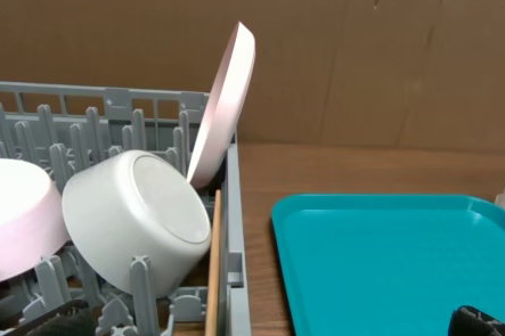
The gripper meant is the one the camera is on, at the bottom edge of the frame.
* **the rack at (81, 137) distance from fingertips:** 16 inches.
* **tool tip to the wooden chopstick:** 7 inches.
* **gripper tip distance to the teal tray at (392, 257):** 13 inches.
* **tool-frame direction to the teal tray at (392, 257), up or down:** Down.
